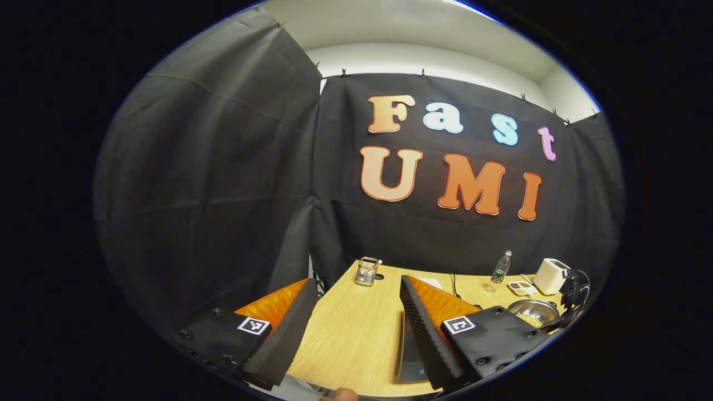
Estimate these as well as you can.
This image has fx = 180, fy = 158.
Quick one: the spot at pixel (242, 149) or the spot at pixel (482, 262), which is farther out from the camera? Answer in a sentence.
The spot at pixel (482, 262) lies farther out.
What distance is the spot at pixel (472, 277) from the camera at? Tell me briefly.
Somewhere near 0.731 meters.
Estimate depth: the spot at pixel (403, 190). Tell me briefly.
0.898 meters, roughly.
Which is nearer to the camera, would you say: the spot at pixel (402, 314) or the spot at pixel (457, 263)? Answer in a sentence.
The spot at pixel (402, 314) is closest.
How far is the spot at pixel (341, 175) from me, looking through this camera? Answer in a sentence.
It's about 1.021 meters away.
Kindly provide the distance between the spot at pixel (482, 262) and the spot at pixel (472, 277). Tell me briefly.
approx 0.109 meters
Distance from the spot at pixel (457, 263) to the spot at pixel (341, 175)? Answer in a sentence.
That's roughly 0.861 meters.
